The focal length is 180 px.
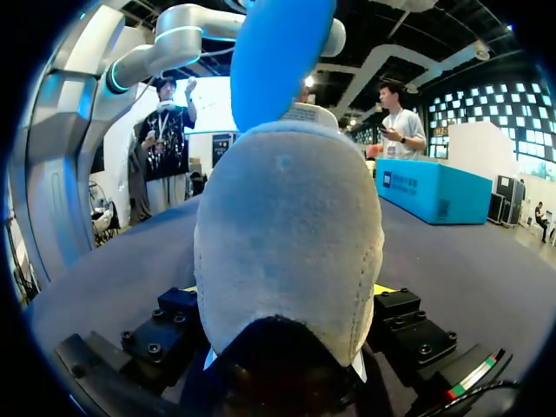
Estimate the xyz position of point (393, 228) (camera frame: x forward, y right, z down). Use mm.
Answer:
(312, 198, 29)

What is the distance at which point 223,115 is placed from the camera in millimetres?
1608

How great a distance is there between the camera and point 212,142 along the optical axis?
377.1 cm

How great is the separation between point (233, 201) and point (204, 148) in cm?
426.2

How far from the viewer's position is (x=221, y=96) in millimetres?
1518

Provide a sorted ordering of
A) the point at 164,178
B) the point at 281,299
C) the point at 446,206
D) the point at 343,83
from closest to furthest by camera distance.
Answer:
1. the point at 281,299
2. the point at 446,206
3. the point at 164,178
4. the point at 343,83

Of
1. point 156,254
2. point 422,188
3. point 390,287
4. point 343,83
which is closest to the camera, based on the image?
point 390,287

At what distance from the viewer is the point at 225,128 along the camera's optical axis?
1662mm

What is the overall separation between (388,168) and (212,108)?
70.77 inches

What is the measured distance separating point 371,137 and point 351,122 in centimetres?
97.2

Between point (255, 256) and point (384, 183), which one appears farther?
point (384, 183)

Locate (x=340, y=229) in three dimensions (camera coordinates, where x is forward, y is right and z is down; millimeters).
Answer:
(50, 14, 5)

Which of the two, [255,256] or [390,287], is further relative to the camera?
[390,287]

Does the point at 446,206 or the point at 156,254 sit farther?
the point at 446,206

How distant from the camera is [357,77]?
4.221 meters

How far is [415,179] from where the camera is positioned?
0.391 metres

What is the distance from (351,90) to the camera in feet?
16.228

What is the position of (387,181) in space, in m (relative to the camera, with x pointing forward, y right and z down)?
(0.557, 0.331, -0.111)

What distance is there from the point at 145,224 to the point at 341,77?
636.9 centimetres

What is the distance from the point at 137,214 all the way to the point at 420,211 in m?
3.210

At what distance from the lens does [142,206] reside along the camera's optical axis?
6.925ft

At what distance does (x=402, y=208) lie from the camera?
1.506 ft

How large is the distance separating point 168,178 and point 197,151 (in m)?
2.665
